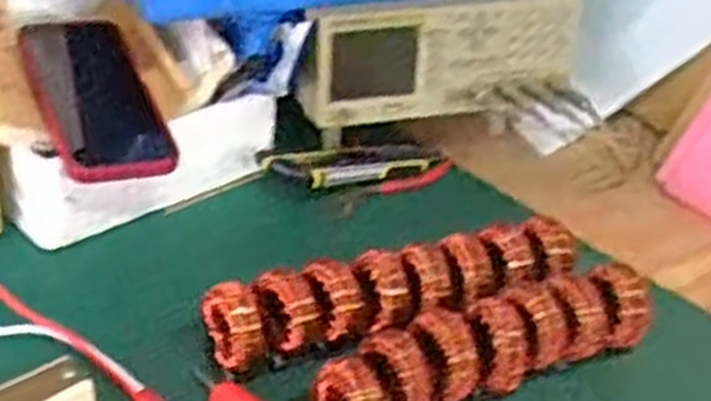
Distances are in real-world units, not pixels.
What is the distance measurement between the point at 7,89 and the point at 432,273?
331 millimetres

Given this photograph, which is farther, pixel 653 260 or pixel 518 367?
pixel 653 260

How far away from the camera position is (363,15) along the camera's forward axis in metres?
0.772

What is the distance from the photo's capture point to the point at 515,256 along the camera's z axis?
0.670 meters

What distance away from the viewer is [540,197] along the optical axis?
0.908 meters

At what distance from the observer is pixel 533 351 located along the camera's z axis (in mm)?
623

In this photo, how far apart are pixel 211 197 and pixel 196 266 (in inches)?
2.24

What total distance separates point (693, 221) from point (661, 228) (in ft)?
0.076

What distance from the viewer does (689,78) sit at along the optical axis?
3.096 feet

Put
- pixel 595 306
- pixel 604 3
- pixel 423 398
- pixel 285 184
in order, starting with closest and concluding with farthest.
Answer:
pixel 423 398
pixel 595 306
pixel 285 184
pixel 604 3

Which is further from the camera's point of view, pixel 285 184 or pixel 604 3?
pixel 604 3

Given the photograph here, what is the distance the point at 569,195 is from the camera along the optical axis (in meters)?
0.880

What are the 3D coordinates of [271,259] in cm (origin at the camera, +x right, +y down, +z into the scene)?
(-6.2, 4.3, 73.7)

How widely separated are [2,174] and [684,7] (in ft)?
2.015

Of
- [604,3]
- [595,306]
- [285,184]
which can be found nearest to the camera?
[595,306]

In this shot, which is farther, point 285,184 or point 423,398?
point 285,184

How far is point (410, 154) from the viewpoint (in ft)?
2.787

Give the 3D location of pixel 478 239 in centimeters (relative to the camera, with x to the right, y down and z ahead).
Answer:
(7.8, 2.6, 66.8)

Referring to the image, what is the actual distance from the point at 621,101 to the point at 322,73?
35.7cm

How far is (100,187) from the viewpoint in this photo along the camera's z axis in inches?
27.56

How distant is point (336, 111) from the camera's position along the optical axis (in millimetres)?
804

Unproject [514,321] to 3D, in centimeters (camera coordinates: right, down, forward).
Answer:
(9.3, 7.2, 60.7)

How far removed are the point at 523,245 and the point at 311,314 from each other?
15.7 centimetres
